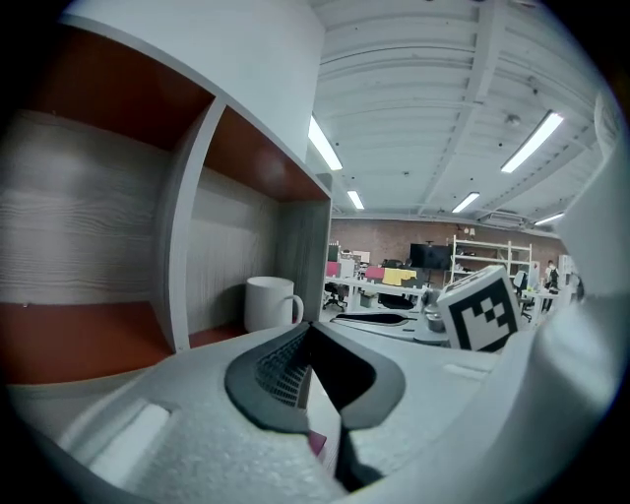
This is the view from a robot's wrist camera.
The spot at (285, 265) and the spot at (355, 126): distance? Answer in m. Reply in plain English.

I get 2.24 meters.

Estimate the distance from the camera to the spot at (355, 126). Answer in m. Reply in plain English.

The camera is 1.63 meters from the spot at (355, 126).

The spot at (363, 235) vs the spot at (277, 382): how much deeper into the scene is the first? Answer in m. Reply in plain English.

Just about 4.56 meters.

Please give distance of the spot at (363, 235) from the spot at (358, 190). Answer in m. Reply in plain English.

1.58 meters

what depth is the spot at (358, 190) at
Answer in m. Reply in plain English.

3.55 meters or so.

